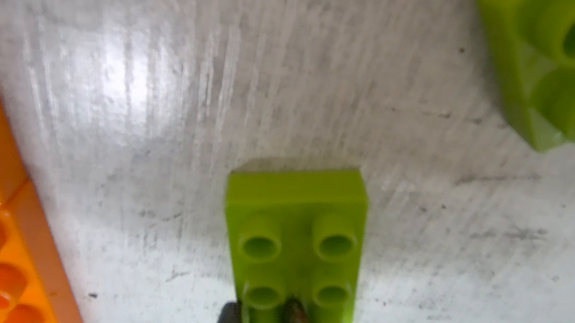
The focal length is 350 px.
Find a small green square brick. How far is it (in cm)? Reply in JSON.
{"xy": [294, 214], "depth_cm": 8.1}
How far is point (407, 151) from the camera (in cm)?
8.6
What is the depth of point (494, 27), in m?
0.06
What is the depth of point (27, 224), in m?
0.09
